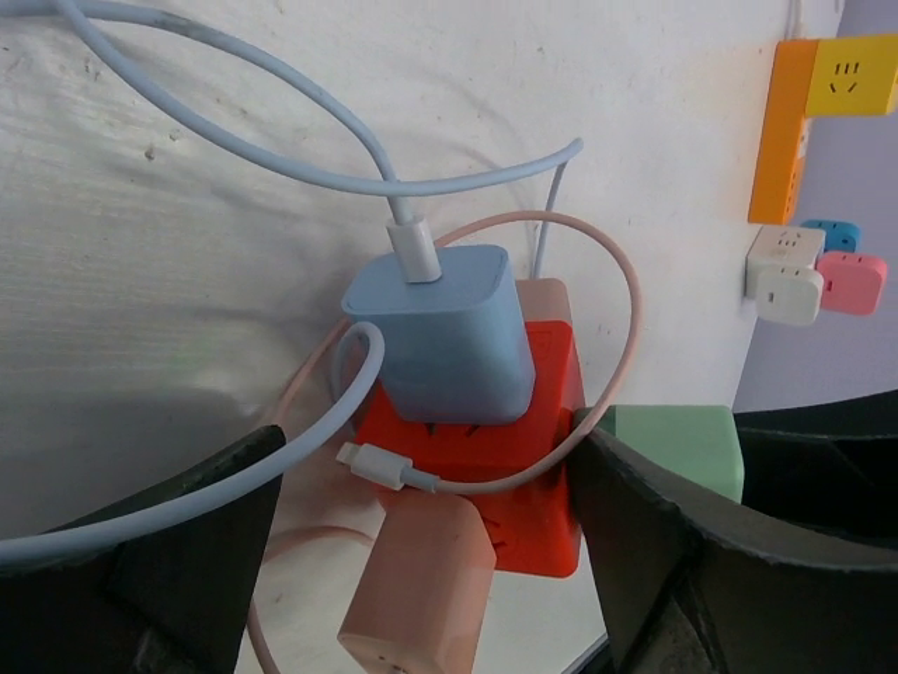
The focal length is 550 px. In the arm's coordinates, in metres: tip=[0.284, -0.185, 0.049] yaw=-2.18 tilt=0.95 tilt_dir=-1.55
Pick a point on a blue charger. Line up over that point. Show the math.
Blue charger: at (456, 361)
Going straight down, the gripper lands at: (427, 431)
Gap right in the image ≈ -0.001 m
Gap up in the image ≈ 0.024 m
Image right, in the arm's axes = (cos(yaw), sin(yaw)) = (cos(-2.18), sin(-2.18)) = (-0.572, -0.820)
Image up, in the arm's axes = (-sin(yaw), cos(yaw)) = (0.820, -0.572)
Move = gap right × image right + gap up × image up = -0.001 × (-0.572, -0.820) + 0.024 × (0.820, -0.572) = (0.020, -0.013) m
New position = tip + move = (0.284, -0.185) + (0.020, -0.013) = (0.304, -0.198) m
Distance to move = √(0.020² + (-0.013)²) = 0.024 m
Already lined up (within 0.02 m)? 0.024 ≥ 0.02, so no
